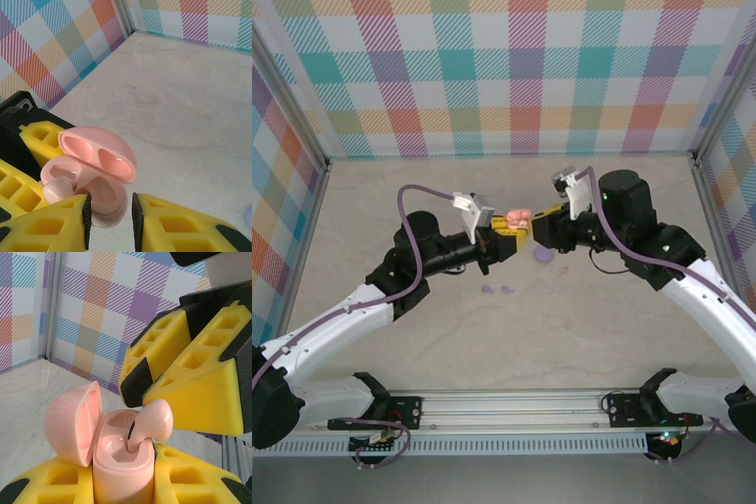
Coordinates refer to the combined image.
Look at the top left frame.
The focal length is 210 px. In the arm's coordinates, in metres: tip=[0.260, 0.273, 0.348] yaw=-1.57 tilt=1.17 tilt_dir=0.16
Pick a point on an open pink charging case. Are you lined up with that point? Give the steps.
Open pink charging case: pixel (94, 163)
Where the gripper would land if it went straight down: (113, 206)
Offset right in the image ~ -0.009 m
Offset up in the image ~ 0.023 m
Image right, in the arm's axes = (cos(yaw), sin(yaw)) = (cos(-1.57), sin(-1.57)) = (0.001, -1.000)
Image up, in the arm's axes = (-sin(yaw), cos(yaw)) = (1.000, 0.001)
Move = offset right * image right + offset up * image up = -0.009 * (0.001, -1.000) + 0.023 * (1.000, 0.001) = (0.023, 0.009) m
New position = tip + move = (0.260, 0.273) + (0.023, 0.009) = (0.283, 0.282) m
Distance to move = sqrt(0.023**2 + 0.009**2) = 0.025 m
Lined up (within 0.02 m)? 0.025 >= 0.02, so no
